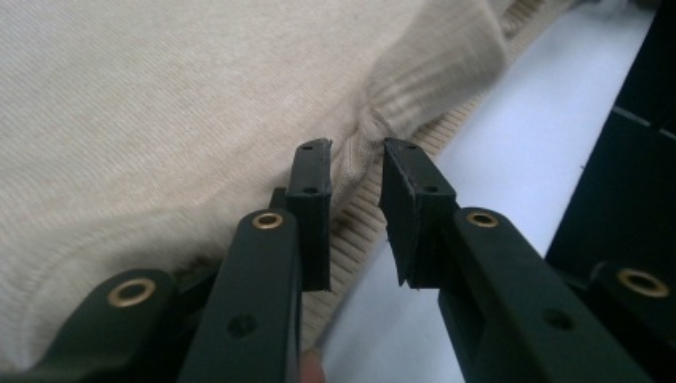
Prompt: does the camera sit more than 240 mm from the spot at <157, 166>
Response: No

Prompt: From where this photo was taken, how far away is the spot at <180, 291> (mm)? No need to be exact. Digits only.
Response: 65

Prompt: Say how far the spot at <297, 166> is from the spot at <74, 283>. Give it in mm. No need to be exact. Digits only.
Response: 56

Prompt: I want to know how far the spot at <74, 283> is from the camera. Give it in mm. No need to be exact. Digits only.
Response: 76

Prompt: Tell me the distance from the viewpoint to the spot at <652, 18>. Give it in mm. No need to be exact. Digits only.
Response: 226

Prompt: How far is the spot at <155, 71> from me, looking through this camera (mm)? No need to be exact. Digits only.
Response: 135

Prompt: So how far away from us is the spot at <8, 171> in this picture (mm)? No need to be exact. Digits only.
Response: 101

